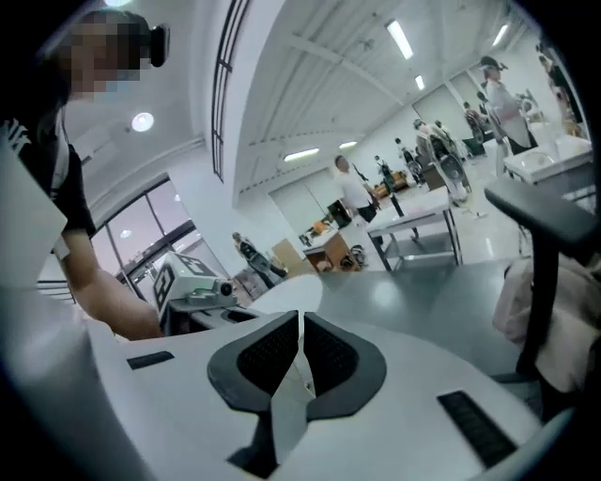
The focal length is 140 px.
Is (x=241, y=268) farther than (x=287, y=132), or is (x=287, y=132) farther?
(x=241, y=268)

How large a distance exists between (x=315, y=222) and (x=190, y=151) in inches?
192.21

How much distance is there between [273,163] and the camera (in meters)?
3.543

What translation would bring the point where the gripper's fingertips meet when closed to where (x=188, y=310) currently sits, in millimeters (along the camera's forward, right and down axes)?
(14, -114, 19)

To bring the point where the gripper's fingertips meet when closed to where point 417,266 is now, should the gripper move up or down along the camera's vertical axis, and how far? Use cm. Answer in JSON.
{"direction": "down", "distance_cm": 15.0}

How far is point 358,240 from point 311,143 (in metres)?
2.924

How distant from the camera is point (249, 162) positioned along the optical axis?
2.788 meters

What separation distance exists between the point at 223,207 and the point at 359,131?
5.426 metres

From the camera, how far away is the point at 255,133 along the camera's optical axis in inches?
80.31

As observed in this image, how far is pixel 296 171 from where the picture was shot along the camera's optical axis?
5.052 meters

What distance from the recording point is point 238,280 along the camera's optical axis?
3.147 meters

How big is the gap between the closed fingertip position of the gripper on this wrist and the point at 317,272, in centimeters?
234.3

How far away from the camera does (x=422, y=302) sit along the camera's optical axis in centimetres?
73.4

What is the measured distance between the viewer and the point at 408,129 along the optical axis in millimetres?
3316

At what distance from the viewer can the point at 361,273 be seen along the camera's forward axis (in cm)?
151.7

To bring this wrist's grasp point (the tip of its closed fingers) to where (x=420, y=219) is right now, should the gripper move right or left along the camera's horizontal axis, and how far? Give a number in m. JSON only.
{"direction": "right", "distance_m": 0.843}

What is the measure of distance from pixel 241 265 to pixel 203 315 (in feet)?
13.058

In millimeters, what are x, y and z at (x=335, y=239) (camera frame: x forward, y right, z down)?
(1966, 493, -68)

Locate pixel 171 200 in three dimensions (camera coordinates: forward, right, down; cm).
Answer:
(320.0, -377.8, -126.9)

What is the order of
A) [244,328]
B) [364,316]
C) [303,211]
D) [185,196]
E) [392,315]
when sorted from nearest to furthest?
[244,328]
[392,315]
[364,316]
[185,196]
[303,211]

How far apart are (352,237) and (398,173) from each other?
3.614 metres

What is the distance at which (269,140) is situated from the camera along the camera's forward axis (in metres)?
2.456

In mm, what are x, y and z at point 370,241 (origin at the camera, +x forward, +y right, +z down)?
(2818, 1470, -43)

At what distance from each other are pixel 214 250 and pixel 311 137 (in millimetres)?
3942

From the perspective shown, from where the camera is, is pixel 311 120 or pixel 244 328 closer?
pixel 244 328

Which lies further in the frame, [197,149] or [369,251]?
[197,149]

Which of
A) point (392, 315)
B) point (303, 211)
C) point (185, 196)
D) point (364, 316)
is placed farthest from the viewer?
point (303, 211)
